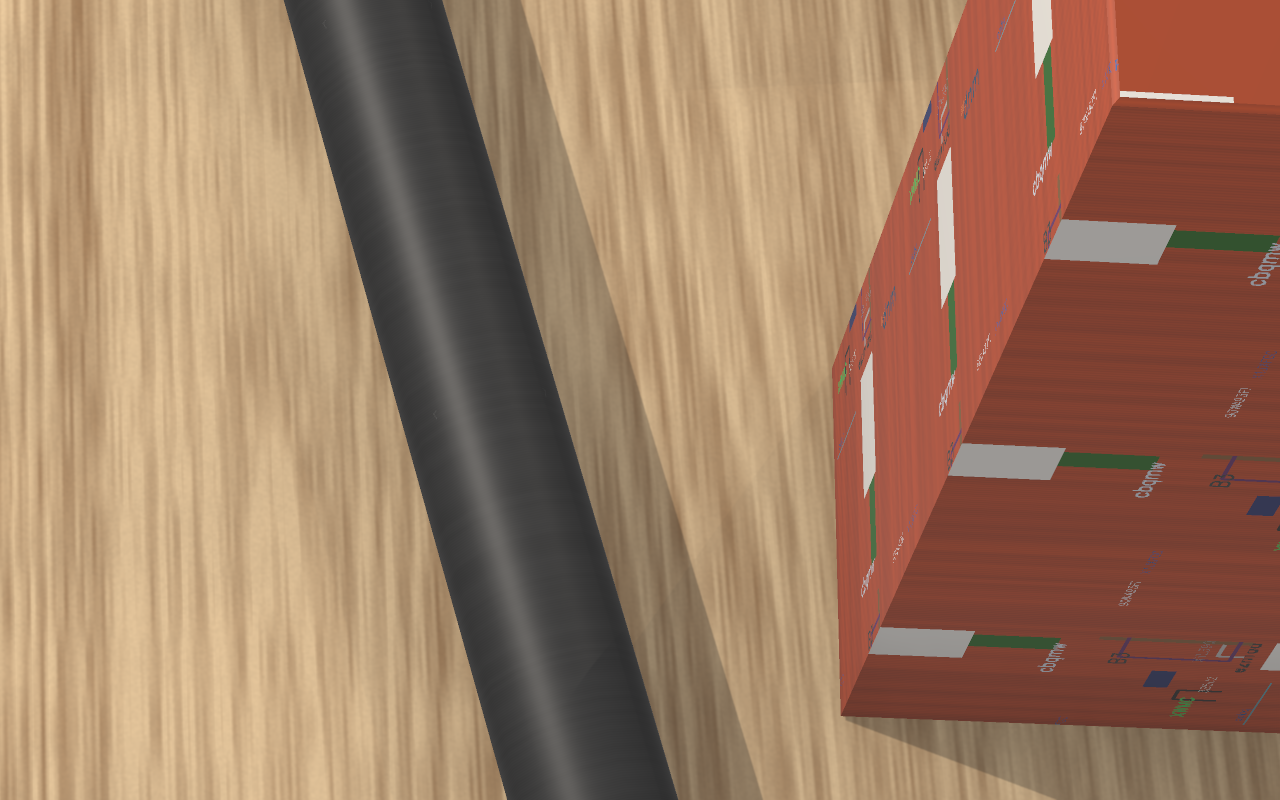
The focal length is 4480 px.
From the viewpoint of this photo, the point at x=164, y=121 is 0.723 meters away.
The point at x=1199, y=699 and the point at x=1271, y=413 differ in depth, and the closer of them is the point at x=1271, y=413.
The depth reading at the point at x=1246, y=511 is 0.622 meters.
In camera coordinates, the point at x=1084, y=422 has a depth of 0.595 meters.
